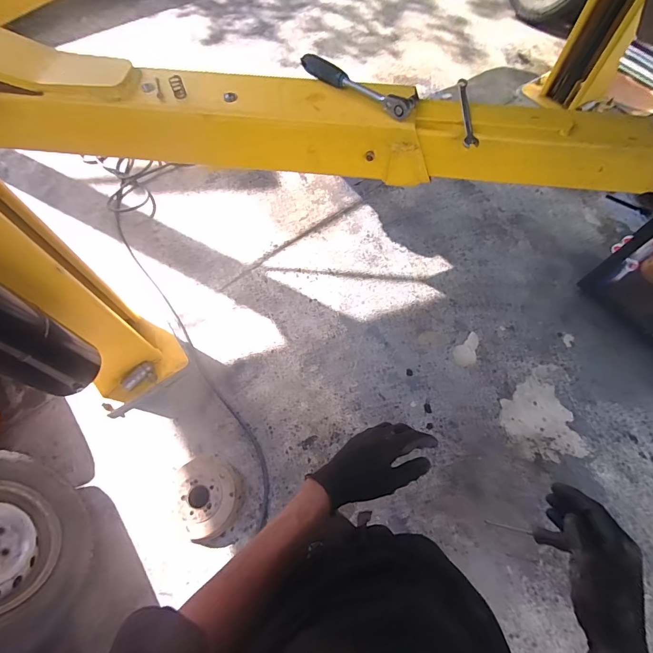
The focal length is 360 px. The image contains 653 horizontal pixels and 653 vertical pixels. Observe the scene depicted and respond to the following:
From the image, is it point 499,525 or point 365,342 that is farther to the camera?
point 365,342

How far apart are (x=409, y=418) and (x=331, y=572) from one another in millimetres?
1130

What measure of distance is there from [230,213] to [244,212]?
2.98 inches

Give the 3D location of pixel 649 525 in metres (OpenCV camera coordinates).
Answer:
(1.193, 0.735, 1.325)

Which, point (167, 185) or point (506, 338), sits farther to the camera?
point (167, 185)

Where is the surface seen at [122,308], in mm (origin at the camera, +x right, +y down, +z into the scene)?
(-831, -75, 1464)

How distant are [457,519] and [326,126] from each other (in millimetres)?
1403

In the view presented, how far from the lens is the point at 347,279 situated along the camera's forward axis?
70.48 inches

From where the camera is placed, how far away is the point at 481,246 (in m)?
1.884

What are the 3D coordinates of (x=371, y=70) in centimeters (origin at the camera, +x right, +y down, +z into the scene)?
(29.9, -172.0, 241.6)

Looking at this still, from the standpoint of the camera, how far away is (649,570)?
127.4 centimetres

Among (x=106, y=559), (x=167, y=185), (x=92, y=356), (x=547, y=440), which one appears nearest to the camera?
(x=92, y=356)

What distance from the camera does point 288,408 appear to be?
5.001 feet

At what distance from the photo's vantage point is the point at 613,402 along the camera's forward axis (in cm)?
153.3

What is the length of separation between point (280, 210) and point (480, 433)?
1468 mm

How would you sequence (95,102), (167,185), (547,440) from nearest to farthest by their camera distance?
1. (95,102)
2. (547,440)
3. (167,185)

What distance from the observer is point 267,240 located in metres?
1.856

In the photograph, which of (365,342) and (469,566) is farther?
(365,342)

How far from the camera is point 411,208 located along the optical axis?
1977 millimetres

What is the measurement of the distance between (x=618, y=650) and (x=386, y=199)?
6.377 feet

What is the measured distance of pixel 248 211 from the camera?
193.6cm

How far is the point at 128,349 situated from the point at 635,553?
5.248ft

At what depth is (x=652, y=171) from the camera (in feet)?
1.731
